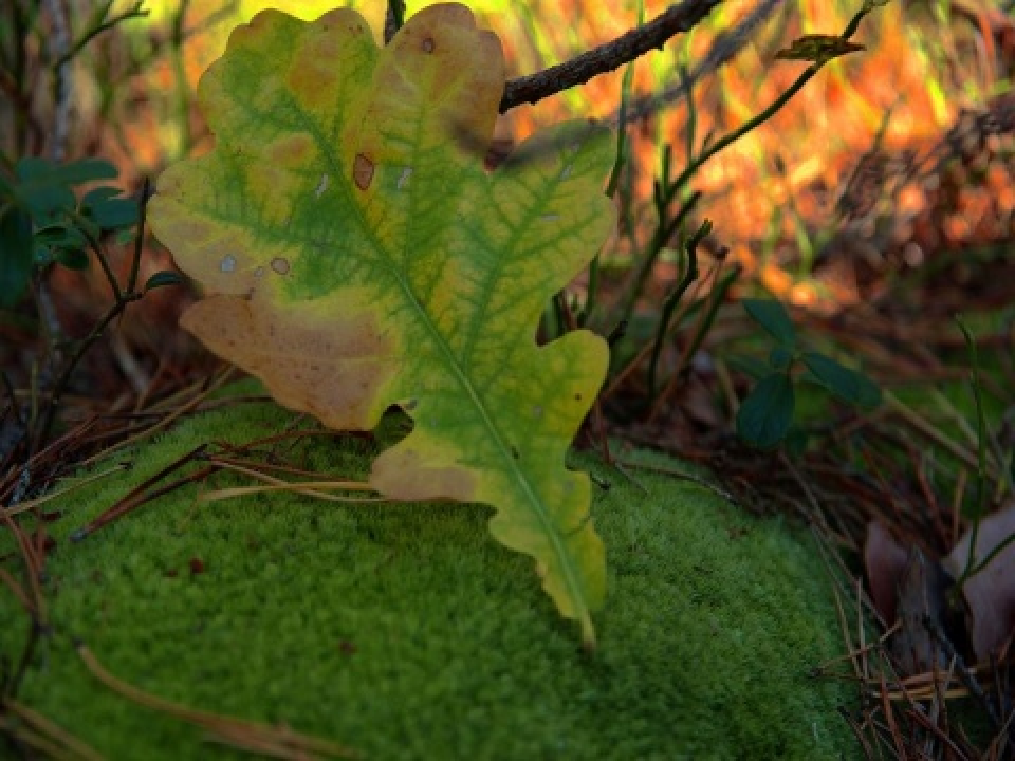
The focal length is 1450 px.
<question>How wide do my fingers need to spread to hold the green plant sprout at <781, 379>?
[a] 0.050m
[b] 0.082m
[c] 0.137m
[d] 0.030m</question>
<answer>d</answer>
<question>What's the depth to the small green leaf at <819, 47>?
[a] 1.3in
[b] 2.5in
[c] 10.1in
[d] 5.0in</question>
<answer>c</answer>
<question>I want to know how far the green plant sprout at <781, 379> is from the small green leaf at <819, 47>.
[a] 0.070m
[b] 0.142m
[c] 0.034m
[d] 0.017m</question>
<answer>a</answer>
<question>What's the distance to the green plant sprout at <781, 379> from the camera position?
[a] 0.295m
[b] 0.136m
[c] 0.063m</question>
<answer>a</answer>
